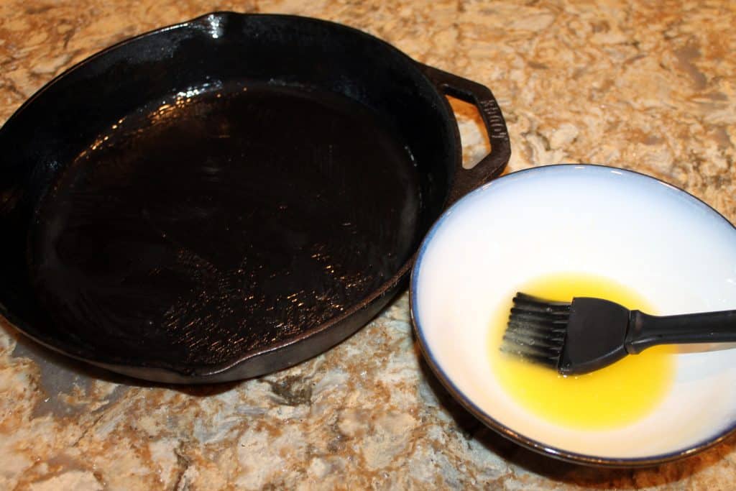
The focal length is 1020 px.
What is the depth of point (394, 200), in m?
0.671
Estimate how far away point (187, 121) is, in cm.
74.1
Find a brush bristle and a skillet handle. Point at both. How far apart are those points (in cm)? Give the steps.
Brush bristle: at (537, 330), depth ~ 56.5 cm
Skillet handle: at (490, 124), depth ~ 63.3 cm
Offset in the image plane ~ 12.4 cm
Depth offset = 63.3 - 56.5 = 6.8 cm
Distance = sqrt(offset in the image plane**2 + depth offset**2) = sqrt(12.4**2 + 6.8**2) = 14.1 cm
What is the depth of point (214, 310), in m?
0.612
